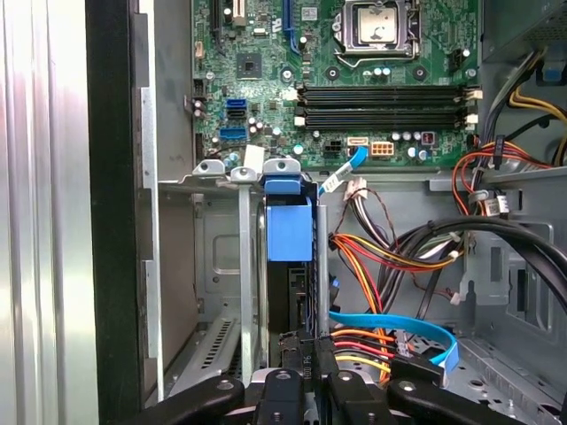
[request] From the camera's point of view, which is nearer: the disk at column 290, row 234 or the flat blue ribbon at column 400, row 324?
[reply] The disk.
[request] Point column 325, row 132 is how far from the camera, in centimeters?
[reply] Roughly 30 centimeters.
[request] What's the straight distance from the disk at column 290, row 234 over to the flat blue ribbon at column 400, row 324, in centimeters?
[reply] Roughly 10 centimeters.
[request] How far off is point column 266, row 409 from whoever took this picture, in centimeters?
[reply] Roughly 9 centimeters.
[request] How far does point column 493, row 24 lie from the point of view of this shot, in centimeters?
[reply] Roughly 30 centimeters.
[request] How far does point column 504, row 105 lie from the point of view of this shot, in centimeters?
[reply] Roughly 31 centimeters.
